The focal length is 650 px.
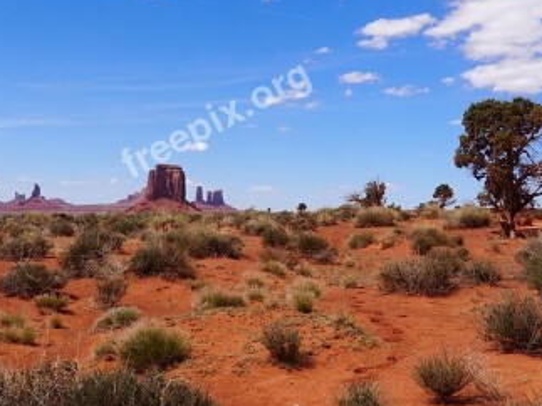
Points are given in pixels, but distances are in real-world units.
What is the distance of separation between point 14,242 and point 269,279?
9.73m

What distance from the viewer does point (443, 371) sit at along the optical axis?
770 cm

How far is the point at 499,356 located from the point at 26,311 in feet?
34.9

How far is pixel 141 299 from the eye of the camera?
16414mm

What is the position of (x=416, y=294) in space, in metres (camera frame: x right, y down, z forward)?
(3.48, 2.17, 15.76)

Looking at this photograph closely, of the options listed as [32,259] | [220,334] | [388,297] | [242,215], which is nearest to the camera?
[220,334]

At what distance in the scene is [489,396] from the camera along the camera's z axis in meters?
7.71

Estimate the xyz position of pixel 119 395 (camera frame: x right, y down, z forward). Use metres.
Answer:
(-1.46, 1.85, 6.33)

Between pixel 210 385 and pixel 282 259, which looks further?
pixel 282 259

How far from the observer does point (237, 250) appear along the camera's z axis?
23.9m

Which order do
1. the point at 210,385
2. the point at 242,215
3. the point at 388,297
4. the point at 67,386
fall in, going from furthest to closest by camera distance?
the point at 242,215 → the point at 388,297 → the point at 210,385 → the point at 67,386

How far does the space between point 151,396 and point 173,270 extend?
12883mm

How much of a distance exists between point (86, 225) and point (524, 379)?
24.3 metres

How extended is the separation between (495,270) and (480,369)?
367 inches

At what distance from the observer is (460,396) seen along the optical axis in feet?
25.9

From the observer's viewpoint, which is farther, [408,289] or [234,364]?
[408,289]

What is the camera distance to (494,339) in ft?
33.9

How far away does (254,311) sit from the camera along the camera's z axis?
13.3m

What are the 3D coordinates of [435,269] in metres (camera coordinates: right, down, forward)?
(3.94, 1.58, 15.82)

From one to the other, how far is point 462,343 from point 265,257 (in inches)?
486

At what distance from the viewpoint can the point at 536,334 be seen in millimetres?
9670

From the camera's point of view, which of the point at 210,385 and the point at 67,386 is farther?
the point at 210,385

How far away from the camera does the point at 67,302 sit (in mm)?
15801
